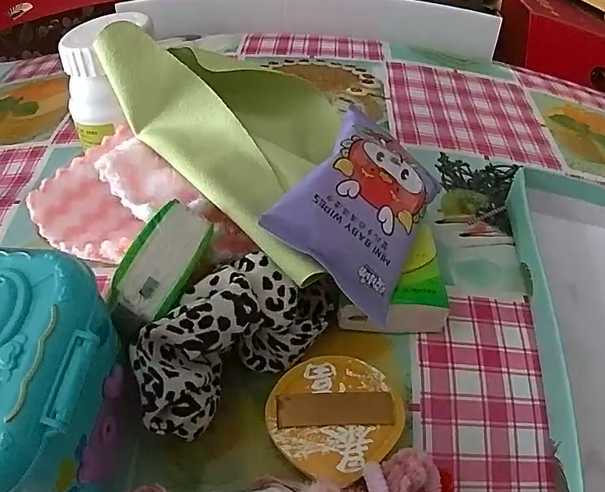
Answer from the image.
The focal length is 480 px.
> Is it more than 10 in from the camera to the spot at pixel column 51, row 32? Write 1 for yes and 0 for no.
1
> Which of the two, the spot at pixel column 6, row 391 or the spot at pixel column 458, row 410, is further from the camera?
the spot at pixel column 458, row 410
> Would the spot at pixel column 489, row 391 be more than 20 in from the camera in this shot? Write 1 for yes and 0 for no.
0
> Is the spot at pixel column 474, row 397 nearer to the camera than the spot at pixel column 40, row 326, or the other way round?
the spot at pixel column 40, row 326
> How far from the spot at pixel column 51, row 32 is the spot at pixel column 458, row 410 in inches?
27.9 in
